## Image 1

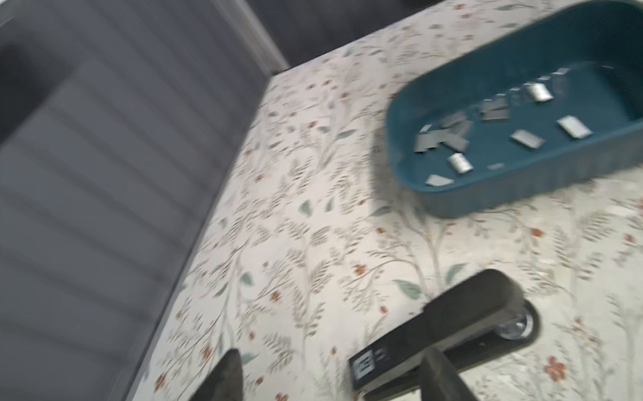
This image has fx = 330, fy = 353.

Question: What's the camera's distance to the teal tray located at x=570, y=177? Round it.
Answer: 11 inches

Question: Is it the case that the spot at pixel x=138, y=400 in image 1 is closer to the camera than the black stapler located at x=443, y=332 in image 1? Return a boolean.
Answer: false

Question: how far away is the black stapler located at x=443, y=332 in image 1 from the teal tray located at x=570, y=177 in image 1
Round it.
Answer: 7 inches

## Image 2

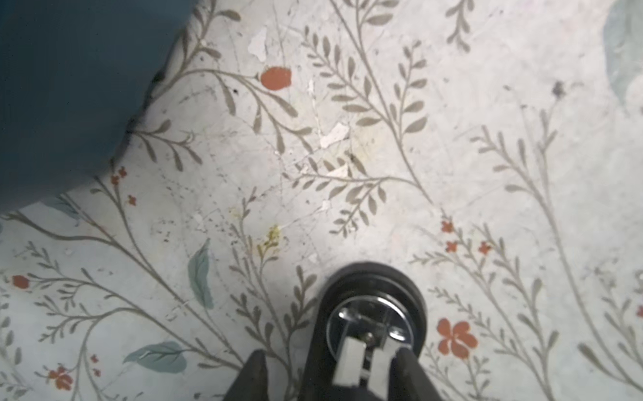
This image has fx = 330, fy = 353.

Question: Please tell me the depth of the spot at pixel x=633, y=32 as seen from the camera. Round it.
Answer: 3 inches

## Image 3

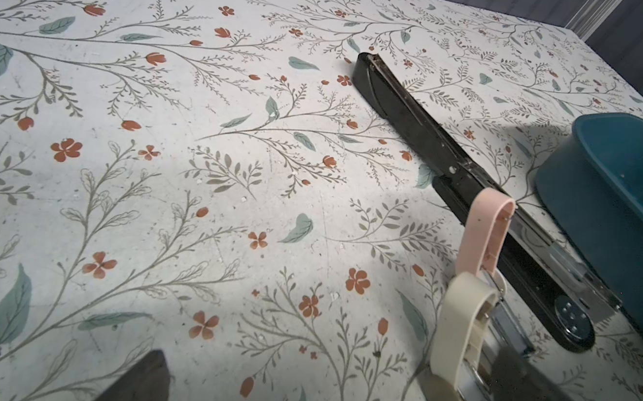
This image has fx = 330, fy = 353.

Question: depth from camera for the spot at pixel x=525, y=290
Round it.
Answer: 9 inches

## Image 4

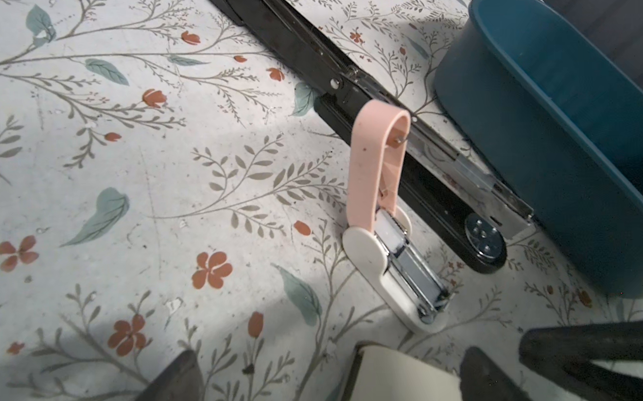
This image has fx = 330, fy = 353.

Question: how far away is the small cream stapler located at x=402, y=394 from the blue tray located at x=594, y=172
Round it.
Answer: 7 inches

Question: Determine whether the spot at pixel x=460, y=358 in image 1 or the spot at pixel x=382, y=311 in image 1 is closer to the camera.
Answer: the spot at pixel x=460, y=358 in image 1

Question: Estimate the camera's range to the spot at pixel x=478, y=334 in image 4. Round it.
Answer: 7 inches

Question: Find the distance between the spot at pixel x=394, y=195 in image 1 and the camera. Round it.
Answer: 15 inches

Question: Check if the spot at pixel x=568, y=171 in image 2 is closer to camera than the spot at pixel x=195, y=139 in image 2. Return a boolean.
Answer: true

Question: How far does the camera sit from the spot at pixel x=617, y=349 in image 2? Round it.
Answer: 4 inches

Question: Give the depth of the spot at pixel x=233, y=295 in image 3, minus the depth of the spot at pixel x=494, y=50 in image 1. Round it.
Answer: -6 inches

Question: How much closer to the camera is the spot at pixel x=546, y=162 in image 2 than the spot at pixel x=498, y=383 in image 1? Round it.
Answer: 6 inches

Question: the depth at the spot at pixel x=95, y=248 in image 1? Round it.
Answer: 18 inches

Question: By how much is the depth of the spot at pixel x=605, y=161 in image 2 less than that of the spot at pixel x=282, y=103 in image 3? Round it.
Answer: 8 inches

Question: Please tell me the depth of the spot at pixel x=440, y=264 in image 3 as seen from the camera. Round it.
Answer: 9 inches

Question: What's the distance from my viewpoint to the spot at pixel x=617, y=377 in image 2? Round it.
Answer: 4 inches

